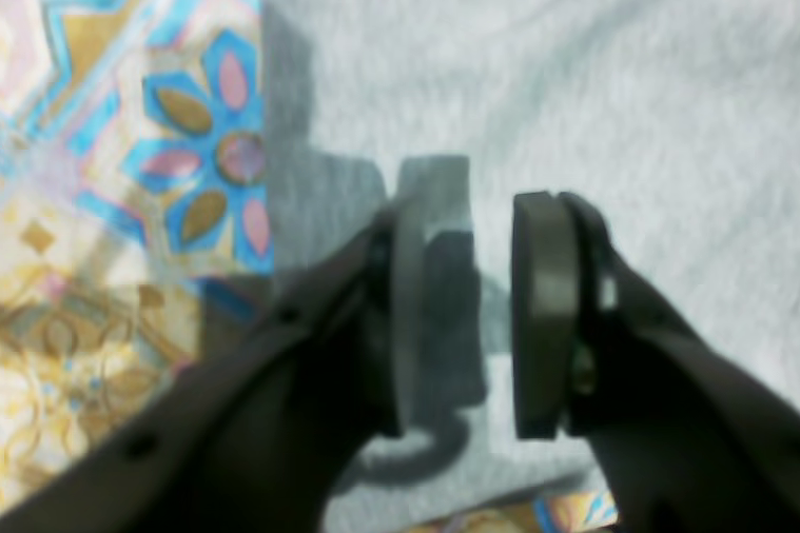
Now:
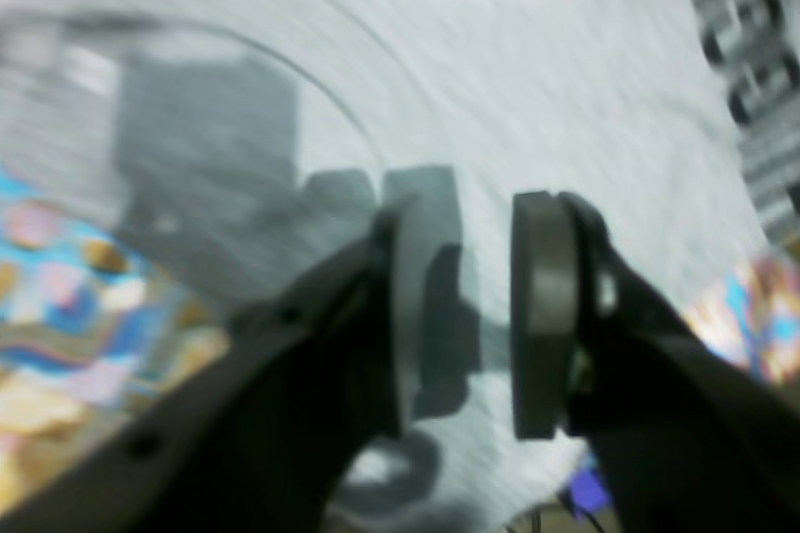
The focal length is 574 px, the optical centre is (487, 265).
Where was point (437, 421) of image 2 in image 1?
hidden
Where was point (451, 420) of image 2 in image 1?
hidden
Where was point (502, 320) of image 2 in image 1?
hidden
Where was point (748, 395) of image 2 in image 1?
on the gripper
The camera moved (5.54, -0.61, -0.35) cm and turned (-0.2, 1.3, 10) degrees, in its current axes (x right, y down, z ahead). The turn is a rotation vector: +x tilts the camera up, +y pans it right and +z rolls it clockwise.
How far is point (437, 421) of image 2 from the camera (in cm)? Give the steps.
Match in image 1: hidden, so can't triangulate
Depth ≈ 20.0 cm
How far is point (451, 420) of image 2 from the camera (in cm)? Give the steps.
Match in image 1: hidden, so can't triangulate
Depth ≈ 20.1 cm
